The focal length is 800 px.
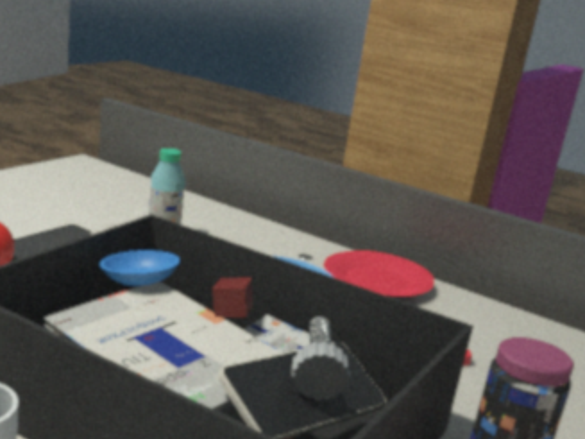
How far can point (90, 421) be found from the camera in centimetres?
64.9

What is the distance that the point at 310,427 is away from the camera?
0.67m

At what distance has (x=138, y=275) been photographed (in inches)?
32.03

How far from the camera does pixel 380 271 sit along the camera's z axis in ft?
3.94

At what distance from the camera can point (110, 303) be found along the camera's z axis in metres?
0.80

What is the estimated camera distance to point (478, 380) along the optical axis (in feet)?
3.07

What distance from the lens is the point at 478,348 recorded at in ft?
3.33

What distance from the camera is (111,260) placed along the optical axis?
2.849 ft
